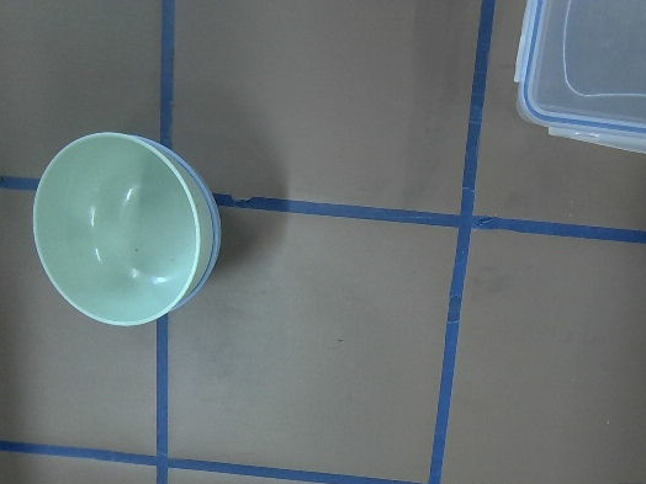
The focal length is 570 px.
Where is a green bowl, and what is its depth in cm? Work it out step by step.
Pixel: (116, 228)
Opposite edges: (57, 291), (186, 162)
Size in the image = √((186 − 57)² + (291 − 162)²) = 182 px
Actual size ≈ 14.0 cm
Depth = focal length × actual size ÷ size in the image = 570 × 14.0 ÷ 182 = 43.8 cm
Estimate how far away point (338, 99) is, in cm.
44.7
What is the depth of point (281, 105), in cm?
45.0
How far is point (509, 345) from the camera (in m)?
0.481
